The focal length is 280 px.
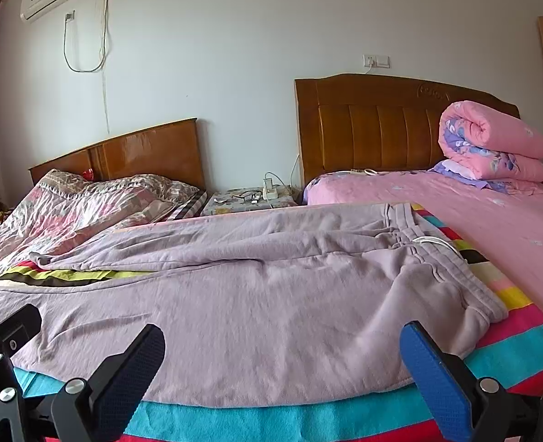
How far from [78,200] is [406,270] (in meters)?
1.80

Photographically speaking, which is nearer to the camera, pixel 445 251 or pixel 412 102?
pixel 445 251

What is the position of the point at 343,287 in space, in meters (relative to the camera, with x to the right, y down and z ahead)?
(0.094, 0.086, 0.353)

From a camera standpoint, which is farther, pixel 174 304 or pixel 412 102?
pixel 412 102

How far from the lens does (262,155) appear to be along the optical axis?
5.819 feet

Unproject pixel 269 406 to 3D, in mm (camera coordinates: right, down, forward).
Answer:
(-4, 165, 213)

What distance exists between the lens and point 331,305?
0.33 meters

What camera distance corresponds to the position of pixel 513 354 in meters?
0.20

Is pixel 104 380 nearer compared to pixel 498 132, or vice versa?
pixel 104 380

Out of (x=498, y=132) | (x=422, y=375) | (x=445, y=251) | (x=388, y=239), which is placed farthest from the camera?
(x=498, y=132)

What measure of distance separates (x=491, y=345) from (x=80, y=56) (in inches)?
97.99

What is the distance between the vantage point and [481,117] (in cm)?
107.2

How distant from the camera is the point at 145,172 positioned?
1.75 meters

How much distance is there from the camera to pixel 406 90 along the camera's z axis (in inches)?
59.71

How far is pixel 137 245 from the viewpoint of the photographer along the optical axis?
1.795 ft

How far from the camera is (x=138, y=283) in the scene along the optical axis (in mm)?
426

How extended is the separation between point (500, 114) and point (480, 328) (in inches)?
57.98

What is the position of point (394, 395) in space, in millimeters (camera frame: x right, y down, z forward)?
(112, 158, 204)

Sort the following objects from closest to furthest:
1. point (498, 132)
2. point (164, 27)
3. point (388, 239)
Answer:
point (388, 239) → point (498, 132) → point (164, 27)

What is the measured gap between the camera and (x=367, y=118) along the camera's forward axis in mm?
1539

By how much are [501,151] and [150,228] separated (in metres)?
1.61

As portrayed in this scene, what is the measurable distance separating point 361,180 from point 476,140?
681 millimetres

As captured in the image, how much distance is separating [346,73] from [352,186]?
2.775 feet
